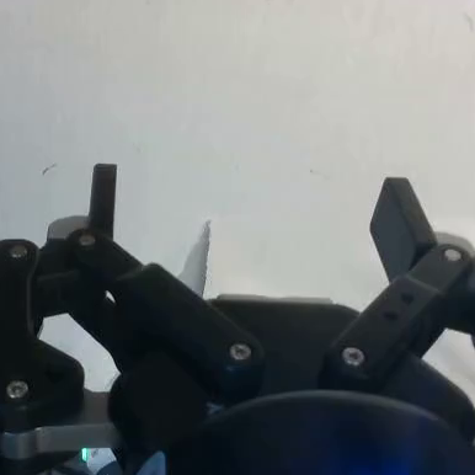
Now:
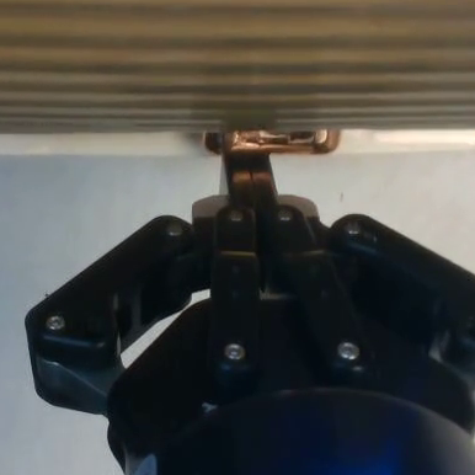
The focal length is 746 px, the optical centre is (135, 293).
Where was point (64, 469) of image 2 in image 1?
[21, 78]
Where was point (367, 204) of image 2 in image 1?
out of view
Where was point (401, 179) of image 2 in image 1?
out of view
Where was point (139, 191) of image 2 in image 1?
out of view
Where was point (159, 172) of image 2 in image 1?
out of view
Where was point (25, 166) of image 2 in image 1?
out of view
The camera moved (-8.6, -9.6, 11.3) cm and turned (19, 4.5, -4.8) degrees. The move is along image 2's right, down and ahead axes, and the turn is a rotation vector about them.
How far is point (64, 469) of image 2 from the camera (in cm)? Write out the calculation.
In image 1: (21, 78)
Lens distortion: small
Without the rotation = (21, 78) rotated by (-19, -4.5, 4.8) degrees = (-27, 319)
Parallax in y = 319 - 469 = -150 px
Pixels from centre = 319 - 293 = 26 px
Depth = (focal length * move down - pixels from centre * move ahead) / parallax = (746 * (-9.6) - 26 * 11.3) / (-150) = (-7161.6 - 293.8) / (-150) = -7455.4 / (-150) = 49.7 cm
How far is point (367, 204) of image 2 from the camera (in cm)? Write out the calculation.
In image 1: out of view, so can't triangulate
Estimated depth ~ 42.2 cm
